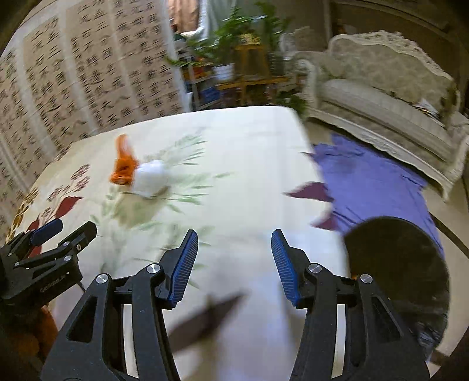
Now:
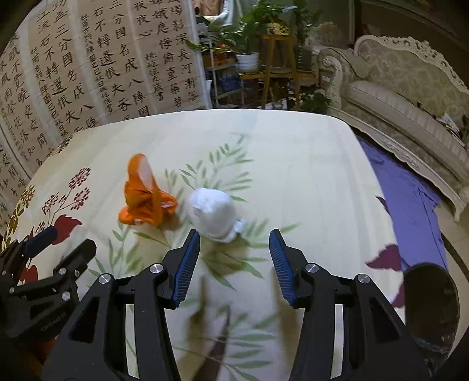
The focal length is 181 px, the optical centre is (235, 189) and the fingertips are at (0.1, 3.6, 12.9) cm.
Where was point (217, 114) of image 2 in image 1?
[186, 116]
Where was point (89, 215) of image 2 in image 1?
[89, 191]
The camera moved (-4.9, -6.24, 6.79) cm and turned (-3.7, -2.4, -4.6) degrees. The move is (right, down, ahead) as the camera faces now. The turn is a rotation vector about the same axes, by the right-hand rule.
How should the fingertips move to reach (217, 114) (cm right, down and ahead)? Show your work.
In image 1: (186, 116)
Lens distortion: too large to triangulate
Depth by eye ≈ 30.3 cm
Right of the camera ≈ -3.1 cm
Down from the camera ≈ -13.4 cm
Offset = (right, down, depth) - fingertips = (-3.1, -13.4, 30.3) - (0.1, 3.6, 12.9) = (-3.2, -17.0, 17.4) cm
Between the fingers? no
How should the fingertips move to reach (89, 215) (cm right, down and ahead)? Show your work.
In image 1: (89, 191)
Lens distortion: too large to triangulate
Depth by eye ≈ 17.5 cm
Right of the camera ≈ -18.7 cm
Down from the camera ≈ 3.4 cm
Offset = (right, down, depth) - fingertips = (-18.7, 3.4, 17.5) - (0.1, 3.6, 12.9) = (-18.8, -0.2, 4.6) cm
Between the fingers? no
